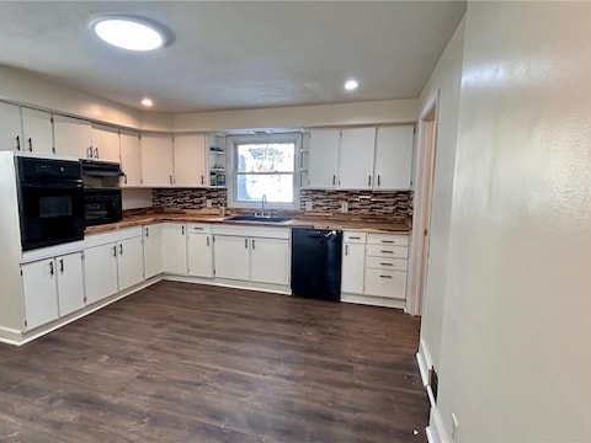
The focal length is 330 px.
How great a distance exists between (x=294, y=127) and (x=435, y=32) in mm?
2210

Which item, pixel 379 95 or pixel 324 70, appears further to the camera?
pixel 379 95

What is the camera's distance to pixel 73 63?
2435mm

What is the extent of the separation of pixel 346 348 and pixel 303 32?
2.41 meters

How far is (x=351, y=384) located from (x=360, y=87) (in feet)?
8.62

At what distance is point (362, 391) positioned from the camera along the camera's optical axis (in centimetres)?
227

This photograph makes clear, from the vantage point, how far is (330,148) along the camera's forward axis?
4174mm

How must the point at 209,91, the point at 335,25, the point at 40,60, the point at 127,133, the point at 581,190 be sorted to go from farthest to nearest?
1. the point at 127,133
2. the point at 209,91
3. the point at 40,60
4. the point at 335,25
5. the point at 581,190

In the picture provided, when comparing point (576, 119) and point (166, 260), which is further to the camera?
point (166, 260)

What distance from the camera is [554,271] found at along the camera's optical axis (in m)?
0.83

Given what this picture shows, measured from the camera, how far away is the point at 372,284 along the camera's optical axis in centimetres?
384

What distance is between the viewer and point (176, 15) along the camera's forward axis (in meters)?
1.74

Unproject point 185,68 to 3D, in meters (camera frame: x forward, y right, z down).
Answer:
(2.58, -0.90, -1.24)

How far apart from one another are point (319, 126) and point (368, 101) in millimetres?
614

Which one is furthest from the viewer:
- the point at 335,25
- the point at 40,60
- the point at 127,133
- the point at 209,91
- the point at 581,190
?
the point at 127,133

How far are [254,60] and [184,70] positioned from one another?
63 cm

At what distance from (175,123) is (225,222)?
159 cm

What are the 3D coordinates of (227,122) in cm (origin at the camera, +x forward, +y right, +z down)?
(424, -91, -130)

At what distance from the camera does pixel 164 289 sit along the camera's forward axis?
4.17 metres

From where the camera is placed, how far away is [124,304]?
3.62 meters

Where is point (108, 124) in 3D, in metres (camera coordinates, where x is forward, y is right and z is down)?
(3.80, -2.28, -1.18)

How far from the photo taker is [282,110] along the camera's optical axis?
4083 mm

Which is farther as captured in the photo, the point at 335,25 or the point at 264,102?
the point at 264,102
